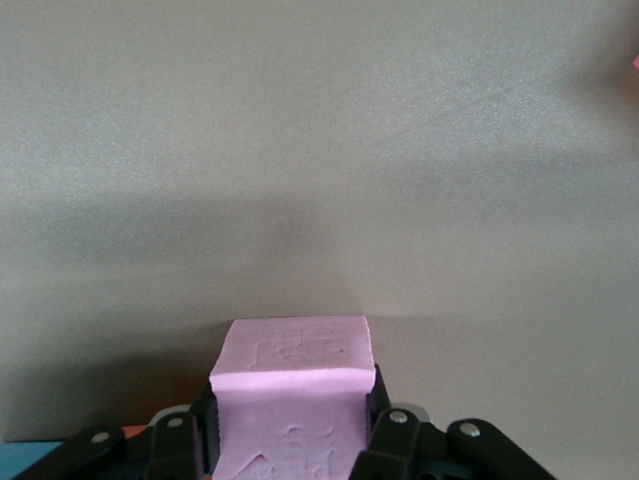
| the pink block at 295,384 camera distance (mm) | 129 |
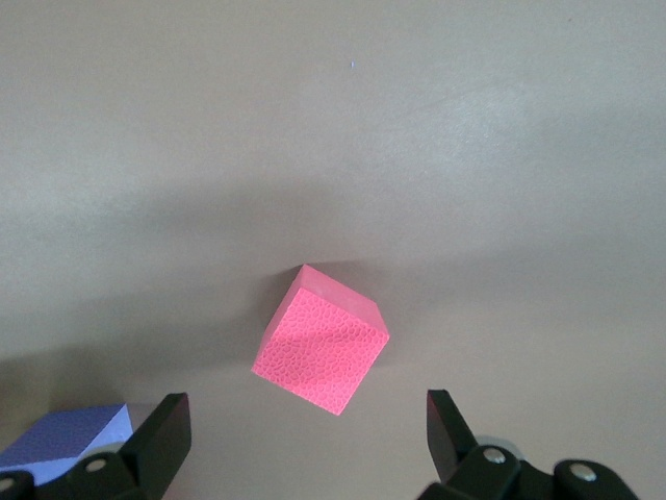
| the red cube at 321,352 camera distance (mm) | 234 |
